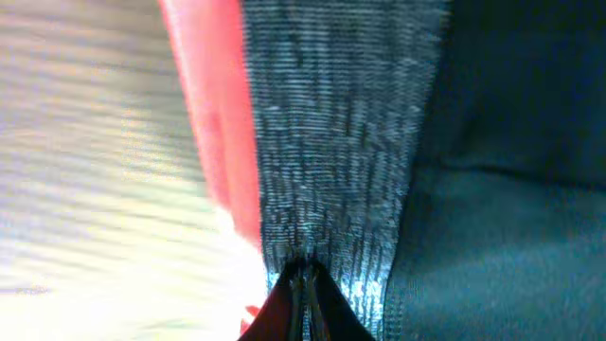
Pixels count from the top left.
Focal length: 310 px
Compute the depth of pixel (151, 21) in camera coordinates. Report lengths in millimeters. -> approx. 69 mm
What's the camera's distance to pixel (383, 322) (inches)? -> approx. 4.7 in
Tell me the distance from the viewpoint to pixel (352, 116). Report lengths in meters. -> approx. 0.084 m
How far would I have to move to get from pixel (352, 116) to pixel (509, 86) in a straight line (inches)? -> approx. 1.6 in
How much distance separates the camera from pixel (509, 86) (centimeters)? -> approx. 7.7 cm
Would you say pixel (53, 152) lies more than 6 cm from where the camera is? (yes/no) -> yes
